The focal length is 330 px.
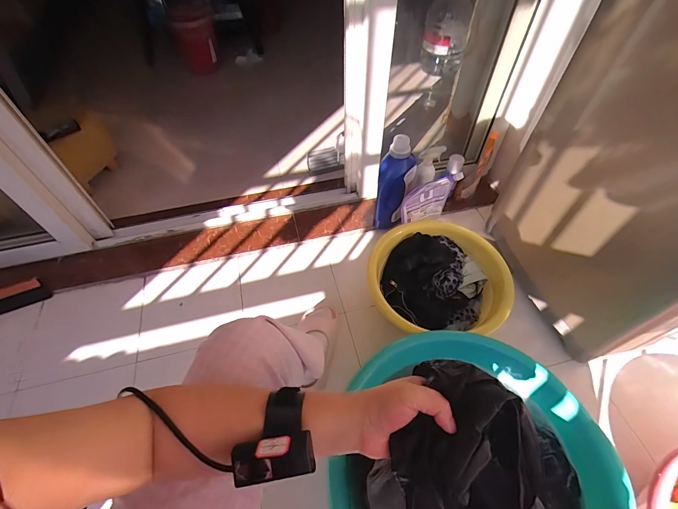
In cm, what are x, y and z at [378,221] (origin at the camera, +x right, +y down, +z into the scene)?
(13.6, -11.4, 114.2)

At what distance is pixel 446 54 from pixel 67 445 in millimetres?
1986

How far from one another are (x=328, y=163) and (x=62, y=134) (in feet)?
2.98

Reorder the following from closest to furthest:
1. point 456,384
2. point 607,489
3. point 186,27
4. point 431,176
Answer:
1. point 456,384
2. point 607,489
3. point 431,176
4. point 186,27

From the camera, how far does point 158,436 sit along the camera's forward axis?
306 mm

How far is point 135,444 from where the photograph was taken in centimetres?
28.2

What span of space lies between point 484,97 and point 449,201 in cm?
36.1

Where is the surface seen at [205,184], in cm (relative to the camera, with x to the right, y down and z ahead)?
(-52.4, -27.4, 130.1)

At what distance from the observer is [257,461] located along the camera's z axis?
280 mm

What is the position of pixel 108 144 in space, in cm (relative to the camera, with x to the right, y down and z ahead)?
(-85.8, -40.8, 123.2)

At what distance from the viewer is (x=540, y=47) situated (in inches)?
36.21

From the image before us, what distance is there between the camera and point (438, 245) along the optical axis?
98.9 centimetres

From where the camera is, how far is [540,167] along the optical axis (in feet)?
2.82

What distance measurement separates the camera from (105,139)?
1.23 metres

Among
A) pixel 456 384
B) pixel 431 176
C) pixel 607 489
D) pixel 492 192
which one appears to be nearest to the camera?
pixel 456 384

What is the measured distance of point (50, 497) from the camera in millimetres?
222

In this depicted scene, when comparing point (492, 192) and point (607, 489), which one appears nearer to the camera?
point (607, 489)

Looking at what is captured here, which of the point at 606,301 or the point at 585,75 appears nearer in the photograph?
the point at 585,75

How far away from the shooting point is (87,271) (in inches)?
43.95

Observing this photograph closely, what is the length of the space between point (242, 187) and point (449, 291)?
2.828 feet

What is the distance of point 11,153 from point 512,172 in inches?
54.07

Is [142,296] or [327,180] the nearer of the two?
[142,296]

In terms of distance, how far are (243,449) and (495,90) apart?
1189mm
